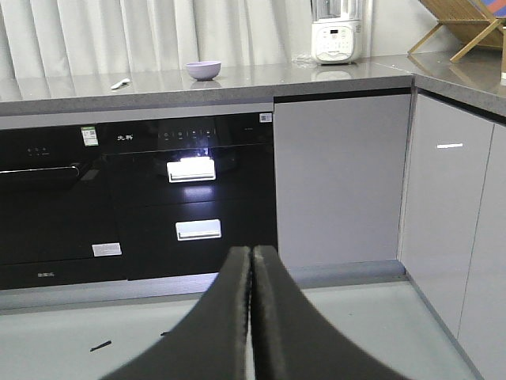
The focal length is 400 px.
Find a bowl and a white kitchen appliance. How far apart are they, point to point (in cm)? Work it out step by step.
Bowl: pixel (204, 70), depth ~ 140.1 cm
White kitchen appliance: pixel (336, 39), depth ~ 158.2 cm
Offset across the image ~ 52.8 cm
Depth offset = 158.2 - 140.1 = 18.1 cm
Distance = sqrt(offset across the image**2 + depth offset**2) = sqrt(52.8**2 + 18.1**2) = 55.8 cm
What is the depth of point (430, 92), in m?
1.230
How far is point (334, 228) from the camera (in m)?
1.506
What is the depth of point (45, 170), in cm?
133.1
